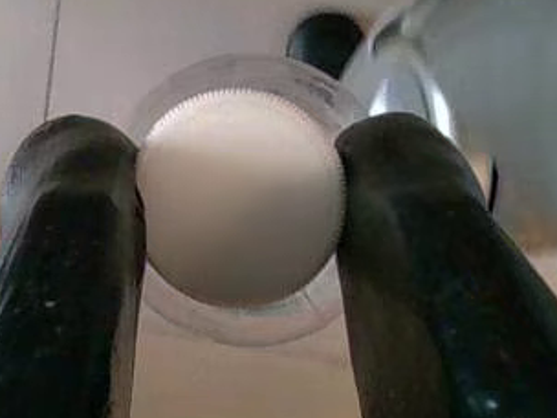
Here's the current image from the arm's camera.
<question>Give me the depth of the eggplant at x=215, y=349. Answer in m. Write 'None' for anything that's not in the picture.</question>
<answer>None</answer>
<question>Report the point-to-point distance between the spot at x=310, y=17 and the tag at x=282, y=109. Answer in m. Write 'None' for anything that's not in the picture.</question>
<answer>None</answer>
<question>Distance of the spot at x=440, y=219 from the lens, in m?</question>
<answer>0.075</answer>
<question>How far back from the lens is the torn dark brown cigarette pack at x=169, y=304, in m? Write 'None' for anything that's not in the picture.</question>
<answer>None</answer>
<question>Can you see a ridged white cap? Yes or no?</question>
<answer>Yes</answer>
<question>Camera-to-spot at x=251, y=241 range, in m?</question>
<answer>0.092</answer>
